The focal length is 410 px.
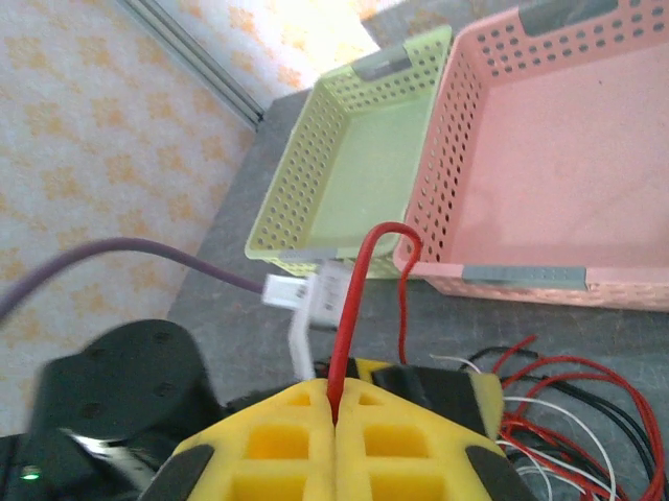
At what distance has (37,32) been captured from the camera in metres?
0.598

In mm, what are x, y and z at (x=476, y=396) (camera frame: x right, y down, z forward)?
(69, 75, 205)

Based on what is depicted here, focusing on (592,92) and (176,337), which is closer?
(176,337)

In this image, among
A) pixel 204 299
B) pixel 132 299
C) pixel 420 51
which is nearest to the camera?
pixel 420 51

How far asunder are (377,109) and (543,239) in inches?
12.82

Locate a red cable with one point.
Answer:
(353,308)

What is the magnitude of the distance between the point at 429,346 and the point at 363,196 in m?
0.220

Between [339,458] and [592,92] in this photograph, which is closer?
[339,458]

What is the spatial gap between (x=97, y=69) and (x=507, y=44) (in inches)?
24.44

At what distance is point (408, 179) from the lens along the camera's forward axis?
0.492m

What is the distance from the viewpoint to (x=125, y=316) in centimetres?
70.2

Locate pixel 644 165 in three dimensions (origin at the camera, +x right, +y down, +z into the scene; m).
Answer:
(0.254, -0.068, 0.336)

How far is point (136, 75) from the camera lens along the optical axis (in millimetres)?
705

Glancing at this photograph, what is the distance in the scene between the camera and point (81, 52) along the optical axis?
641 millimetres

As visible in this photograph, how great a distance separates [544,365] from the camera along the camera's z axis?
1.029 feet

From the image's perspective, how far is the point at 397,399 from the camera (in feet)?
0.264

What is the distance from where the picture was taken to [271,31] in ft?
2.222

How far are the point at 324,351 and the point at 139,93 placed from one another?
573 millimetres
